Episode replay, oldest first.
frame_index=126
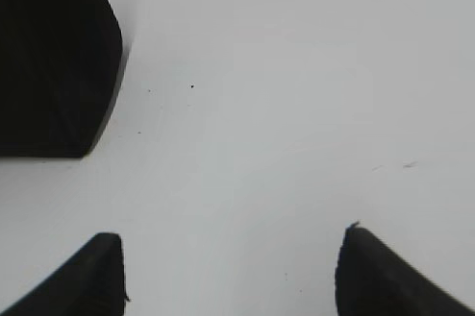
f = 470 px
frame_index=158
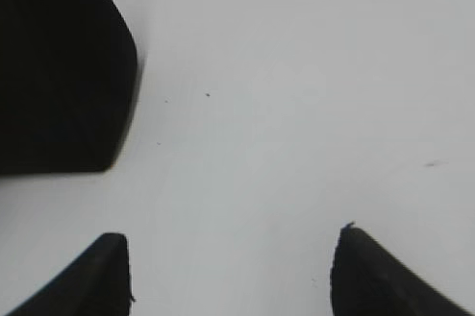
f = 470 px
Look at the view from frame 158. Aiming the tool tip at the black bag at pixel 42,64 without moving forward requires 13.0 centimeters left and 0.2 centimeters up.
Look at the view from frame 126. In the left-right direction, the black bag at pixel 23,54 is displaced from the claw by 14.1 centimeters left.
